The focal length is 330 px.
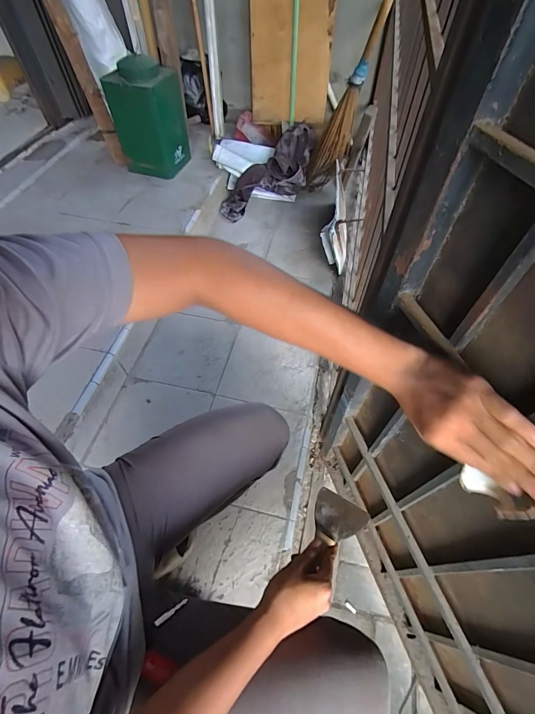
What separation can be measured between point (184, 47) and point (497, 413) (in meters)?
1.916

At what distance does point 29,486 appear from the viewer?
26.9 cm

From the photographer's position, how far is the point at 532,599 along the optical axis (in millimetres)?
408

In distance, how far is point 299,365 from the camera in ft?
3.608

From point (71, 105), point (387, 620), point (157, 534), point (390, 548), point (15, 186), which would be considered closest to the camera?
point (157, 534)

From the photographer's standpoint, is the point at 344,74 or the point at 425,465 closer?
the point at 425,465

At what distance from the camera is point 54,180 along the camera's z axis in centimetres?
143.7

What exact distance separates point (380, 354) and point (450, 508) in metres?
0.315

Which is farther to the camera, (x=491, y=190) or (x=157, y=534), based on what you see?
(x=157, y=534)

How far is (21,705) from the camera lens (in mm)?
211

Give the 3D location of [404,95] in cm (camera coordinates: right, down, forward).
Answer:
(29.1, -55.3, 70.3)

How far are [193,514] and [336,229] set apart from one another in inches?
40.26

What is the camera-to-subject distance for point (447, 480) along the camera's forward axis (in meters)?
0.488

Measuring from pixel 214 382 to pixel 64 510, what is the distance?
768 mm

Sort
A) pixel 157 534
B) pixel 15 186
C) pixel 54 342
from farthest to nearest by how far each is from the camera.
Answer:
pixel 15 186 > pixel 157 534 > pixel 54 342

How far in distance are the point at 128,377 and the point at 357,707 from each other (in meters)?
0.931

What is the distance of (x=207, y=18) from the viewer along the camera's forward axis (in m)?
1.331

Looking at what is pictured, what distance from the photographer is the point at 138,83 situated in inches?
45.53

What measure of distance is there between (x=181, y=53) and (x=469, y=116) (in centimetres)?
174.7

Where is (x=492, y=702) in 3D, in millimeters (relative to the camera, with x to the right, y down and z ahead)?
(348, 533, 513)

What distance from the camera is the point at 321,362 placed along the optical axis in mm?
1107

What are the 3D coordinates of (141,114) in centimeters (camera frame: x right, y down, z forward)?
(-47.2, -90.6, 124.2)

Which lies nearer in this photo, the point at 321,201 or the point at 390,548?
the point at 390,548
